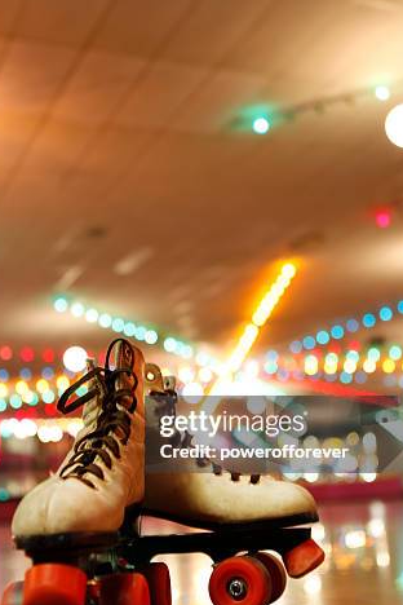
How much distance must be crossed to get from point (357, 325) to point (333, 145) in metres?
6.77

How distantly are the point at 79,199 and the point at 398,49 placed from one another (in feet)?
9.89

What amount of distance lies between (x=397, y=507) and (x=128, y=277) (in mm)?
3744

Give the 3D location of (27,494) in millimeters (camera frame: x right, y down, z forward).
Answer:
(-229, 252, 1225)

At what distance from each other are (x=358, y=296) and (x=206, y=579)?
29.1 ft

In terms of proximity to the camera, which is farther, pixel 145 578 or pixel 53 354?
pixel 53 354

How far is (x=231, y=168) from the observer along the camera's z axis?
6331 mm

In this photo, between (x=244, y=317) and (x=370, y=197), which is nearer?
(x=370, y=197)

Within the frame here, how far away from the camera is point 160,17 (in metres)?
4.11

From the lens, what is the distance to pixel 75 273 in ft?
30.5

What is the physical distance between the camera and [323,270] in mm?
9448

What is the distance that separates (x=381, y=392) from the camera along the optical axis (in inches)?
58.8

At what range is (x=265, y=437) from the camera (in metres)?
1.45

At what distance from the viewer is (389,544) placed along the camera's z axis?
3.26 meters

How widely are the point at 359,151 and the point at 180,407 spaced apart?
4.84m

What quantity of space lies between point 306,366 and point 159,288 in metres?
5.56

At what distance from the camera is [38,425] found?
5.71m

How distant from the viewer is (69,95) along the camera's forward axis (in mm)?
4925

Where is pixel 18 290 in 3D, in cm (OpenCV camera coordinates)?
(-195, -13, 995)

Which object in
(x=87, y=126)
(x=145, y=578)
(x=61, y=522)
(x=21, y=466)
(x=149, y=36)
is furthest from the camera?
(x=21, y=466)

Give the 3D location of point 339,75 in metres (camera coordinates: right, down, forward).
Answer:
(0.71, -1.18, 4.83)

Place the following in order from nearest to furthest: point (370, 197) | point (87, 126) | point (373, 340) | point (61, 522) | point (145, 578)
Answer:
point (61, 522) < point (145, 578) < point (87, 126) < point (370, 197) < point (373, 340)

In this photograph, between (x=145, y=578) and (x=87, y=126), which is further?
(x=87, y=126)
